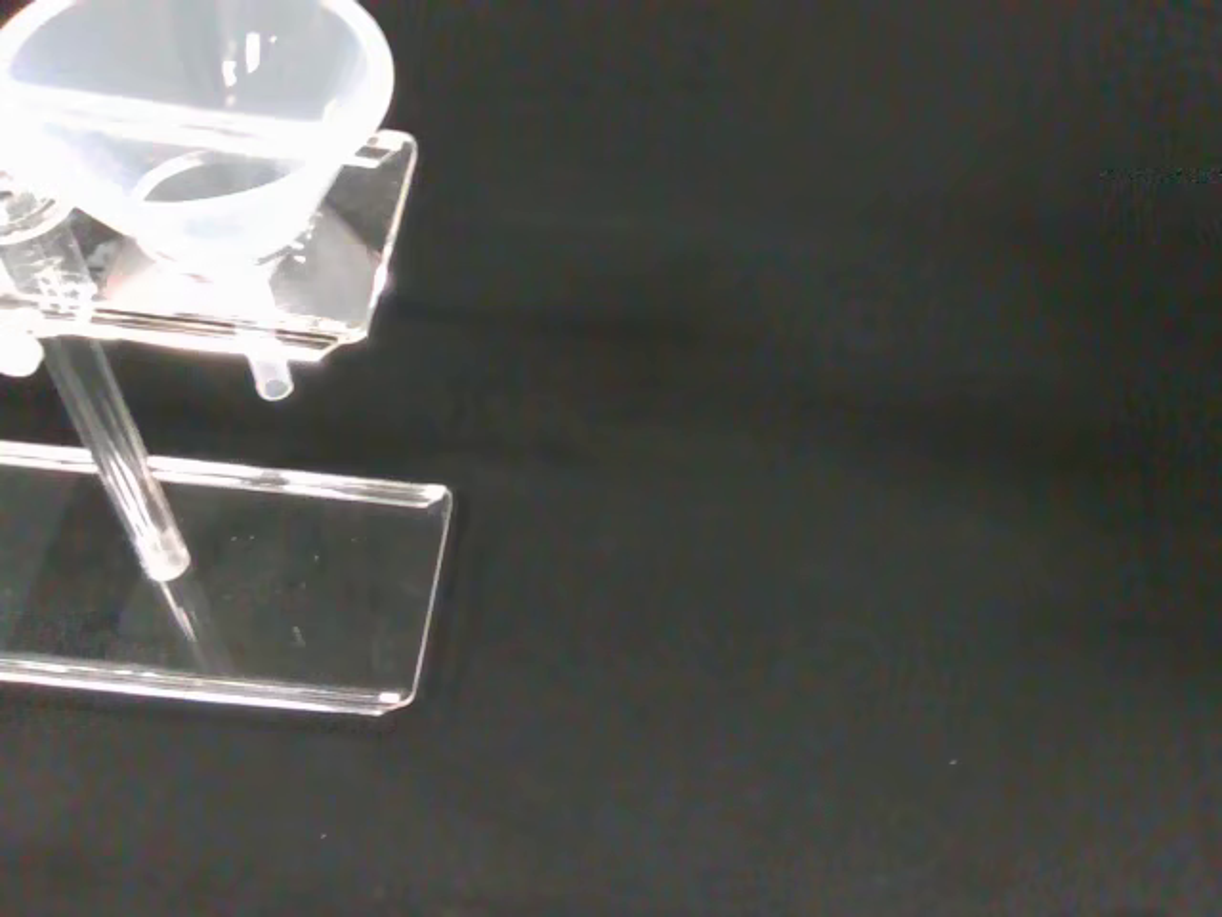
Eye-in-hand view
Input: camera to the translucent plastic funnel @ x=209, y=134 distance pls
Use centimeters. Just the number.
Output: 28.3
